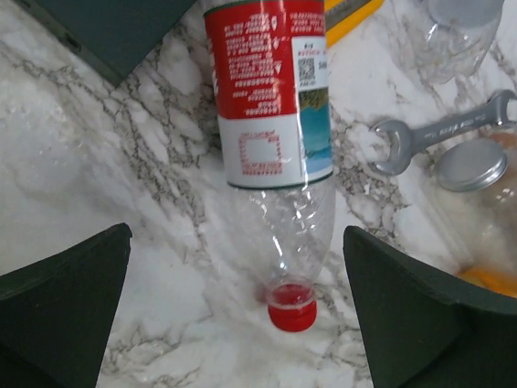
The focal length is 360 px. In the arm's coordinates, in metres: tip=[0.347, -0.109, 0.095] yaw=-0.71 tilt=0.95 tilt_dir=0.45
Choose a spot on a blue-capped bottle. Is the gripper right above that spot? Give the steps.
Blue-capped bottle: pixel (453, 27)
Where the gripper would land: (175, 214)
Error right in the picture ≈ 0.213 m
Error up in the picture ≈ 0.141 m
Picture right, in the arm's axes = (cos(yaw), sin(yaw)) = (cos(-0.71), sin(-0.71)) = (0.758, -0.652)
Picture up, in the arm's axes = (-sin(yaw), cos(yaw)) = (0.652, 0.758)
Move = error right · picture right + error up · picture up = 0.213 · (0.758, -0.652) + 0.141 · (0.652, 0.758) = (0.253, -0.032) m
Goal = tip + move = (0.347, -0.109) + (0.253, -0.032) = (0.600, -0.141) m
Length of the move = √(0.253² + (-0.032)²) = 0.255 m
Lined up (within 0.02 m)? 0.255 ≥ 0.02, so no
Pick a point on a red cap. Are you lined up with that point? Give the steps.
Red cap: pixel (289, 318)
Where the gripper would land: (175, 214)
Error right in the picture ≈ 0.064 m
Error up in the picture ≈ -0.067 m
Picture right, in the arm's axes = (cos(yaw), sin(yaw)) = (cos(-0.71), sin(-0.71)) = (0.758, -0.652)
Picture up, in the arm's axes = (-sin(yaw), cos(yaw)) = (0.652, 0.758)
Move = error right · picture right + error up · picture up = 0.064 · (0.758, -0.652) + (-0.067) · (0.652, 0.758) = (0.005, -0.093) m
Goal = tip + move = (0.347, -0.109) + (0.005, -0.093) = (0.352, -0.202) m
Length of the move = √(0.005² + (-0.093)²) = 0.093 m
Lined up (within 0.02 m)? 0.093 ≥ 0.02, so no
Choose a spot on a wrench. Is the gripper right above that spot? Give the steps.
Wrench: pixel (408, 142)
Where the gripper would land: (175, 214)
Error right in the picture ≈ 0.199 m
Error up in the picture ≈ 0.052 m
Picture right, in the arm's axes = (cos(yaw), sin(yaw)) = (cos(-0.71), sin(-0.71)) = (0.758, -0.652)
Picture up, in the arm's axes = (-sin(yaw), cos(yaw)) = (0.652, 0.758)
Move = error right · picture right + error up · picture up = 0.199 · (0.758, -0.652) + 0.052 · (0.652, 0.758) = (0.185, -0.090) m
Goal = tip + move = (0.347, -0.109) + (0.185, -0.090) = (0.532, -0.199) m
Length of the move = √(0.185² + (-0.090)²) = 0.206 m
Lined up (within 0.02 m)? 0.206 ≥ 0.02, so no
